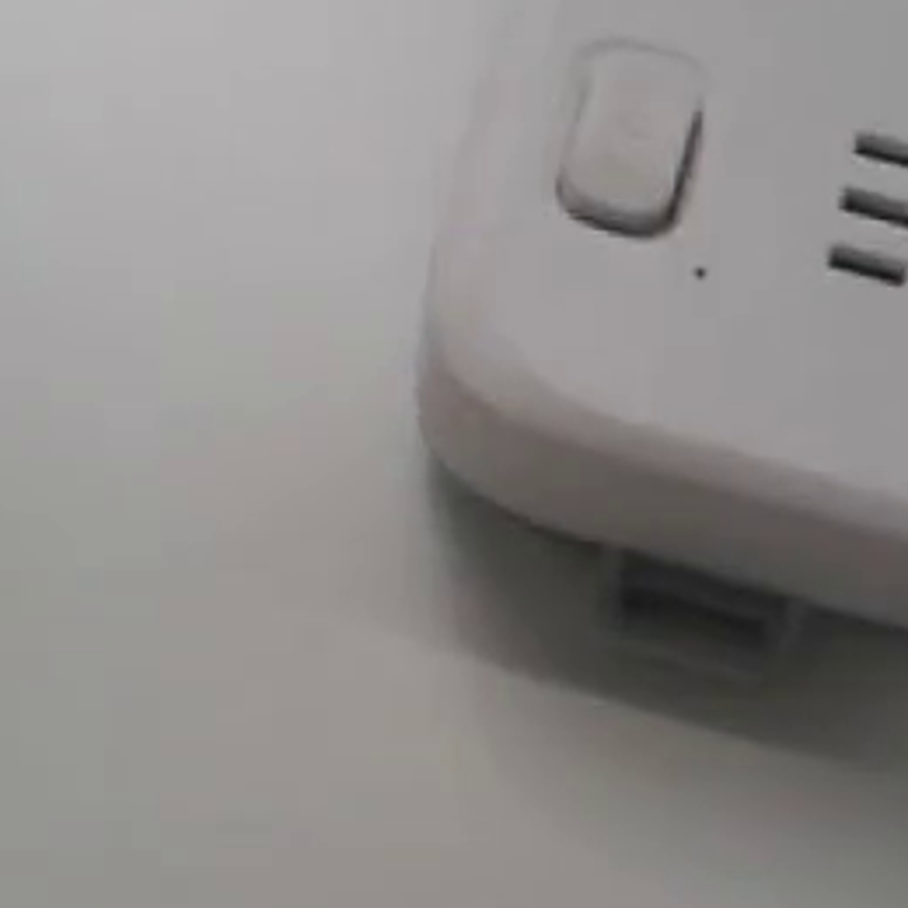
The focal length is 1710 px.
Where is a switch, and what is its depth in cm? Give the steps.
Pixel: (637, 120)
Edge pixels: (573, 129), (693, 154)
Span in pixels = sqrt((693 - 573)**2 + (154 - 129)**2) = 123 px
True span ~ 1.1 cm
Depth = focal length * true span / span in pixels = 1710 * 1.1 / 123 = 15.3 cm
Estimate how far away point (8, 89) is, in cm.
20.0
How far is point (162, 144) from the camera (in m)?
0.20
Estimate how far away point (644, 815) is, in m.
0.18
